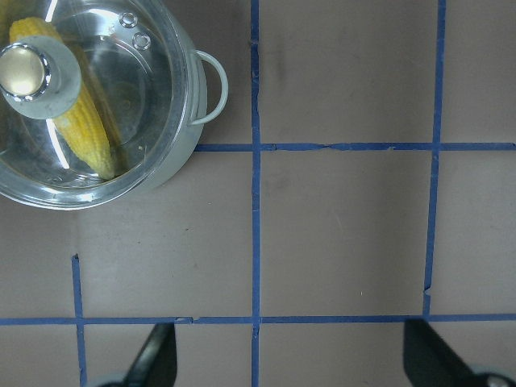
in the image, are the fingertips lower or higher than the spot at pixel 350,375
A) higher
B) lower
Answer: A
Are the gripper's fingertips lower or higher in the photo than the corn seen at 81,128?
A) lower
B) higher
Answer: A
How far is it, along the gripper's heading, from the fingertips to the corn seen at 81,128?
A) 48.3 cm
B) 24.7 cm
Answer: B
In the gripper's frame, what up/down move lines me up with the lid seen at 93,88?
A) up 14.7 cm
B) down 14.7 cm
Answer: A
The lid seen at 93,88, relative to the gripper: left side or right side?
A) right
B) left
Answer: B
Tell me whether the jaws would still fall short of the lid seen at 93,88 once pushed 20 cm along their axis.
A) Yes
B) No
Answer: A
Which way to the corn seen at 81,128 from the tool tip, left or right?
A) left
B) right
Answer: A
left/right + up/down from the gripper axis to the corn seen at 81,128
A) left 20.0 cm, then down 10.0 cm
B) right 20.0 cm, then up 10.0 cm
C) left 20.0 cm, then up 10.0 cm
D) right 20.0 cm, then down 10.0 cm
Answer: C
